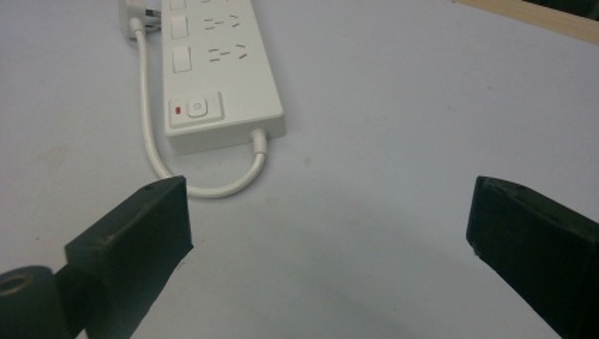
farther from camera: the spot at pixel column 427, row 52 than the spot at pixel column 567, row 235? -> Yes
